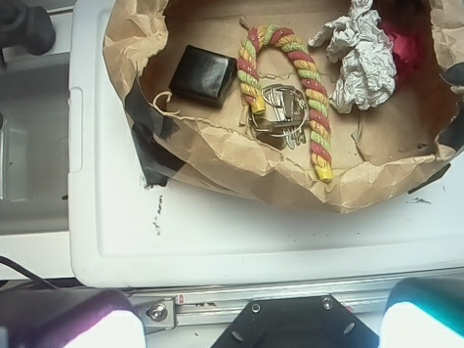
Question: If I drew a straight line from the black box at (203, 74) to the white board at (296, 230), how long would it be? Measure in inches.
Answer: I'd say 6.2 inches.

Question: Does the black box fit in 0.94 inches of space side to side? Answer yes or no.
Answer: No

